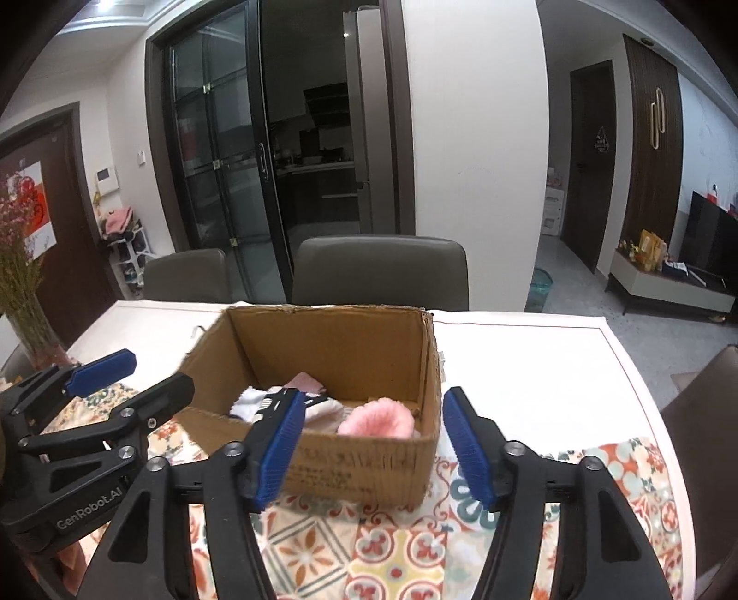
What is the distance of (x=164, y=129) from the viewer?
112.2cm

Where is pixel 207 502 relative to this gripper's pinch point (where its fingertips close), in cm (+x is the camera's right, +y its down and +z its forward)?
(-4.6, 1.3, -7.4)

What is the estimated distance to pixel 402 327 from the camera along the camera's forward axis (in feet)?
0.958

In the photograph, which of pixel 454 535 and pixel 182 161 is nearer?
pixel 454 535

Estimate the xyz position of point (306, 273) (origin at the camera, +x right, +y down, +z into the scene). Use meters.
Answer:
(-0.147, -0.098, 0.609)

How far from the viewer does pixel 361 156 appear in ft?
4.318

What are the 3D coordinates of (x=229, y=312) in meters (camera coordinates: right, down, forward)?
(-0.171, -0.006, 0.308)

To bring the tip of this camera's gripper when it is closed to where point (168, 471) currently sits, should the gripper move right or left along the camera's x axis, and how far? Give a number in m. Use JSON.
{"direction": "left", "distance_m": 0.066}

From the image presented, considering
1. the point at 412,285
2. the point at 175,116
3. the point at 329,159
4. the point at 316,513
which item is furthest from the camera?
the point at 329,159

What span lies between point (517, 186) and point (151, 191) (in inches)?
83.84

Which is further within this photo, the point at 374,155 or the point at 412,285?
the point at 374,155

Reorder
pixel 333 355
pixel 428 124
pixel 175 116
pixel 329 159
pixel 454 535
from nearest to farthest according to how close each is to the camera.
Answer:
pixel 454 535 → pixel 333 355 → pixel 428 124 → pixel 175 116 → pixel 329 159

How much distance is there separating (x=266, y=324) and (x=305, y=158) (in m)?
3.582

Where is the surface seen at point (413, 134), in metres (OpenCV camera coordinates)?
(0.165, -0.760, 0.995)

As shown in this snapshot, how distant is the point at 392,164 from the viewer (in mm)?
1206

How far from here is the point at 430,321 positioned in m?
0.265

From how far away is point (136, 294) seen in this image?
1.558 m

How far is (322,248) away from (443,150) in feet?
2.611

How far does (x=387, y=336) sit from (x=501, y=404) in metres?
0.193

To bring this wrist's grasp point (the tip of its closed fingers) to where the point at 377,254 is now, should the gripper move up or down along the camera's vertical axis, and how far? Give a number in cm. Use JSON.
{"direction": "up", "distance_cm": 16.8}

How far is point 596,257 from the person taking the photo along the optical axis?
2.040 metres

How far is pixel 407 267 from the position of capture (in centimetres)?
56.4

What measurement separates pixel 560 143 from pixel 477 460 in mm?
3789

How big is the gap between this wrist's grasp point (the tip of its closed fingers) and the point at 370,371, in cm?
20.7

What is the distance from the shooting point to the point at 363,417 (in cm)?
26.3

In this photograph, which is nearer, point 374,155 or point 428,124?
point 428,124

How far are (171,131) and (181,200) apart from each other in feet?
1.611
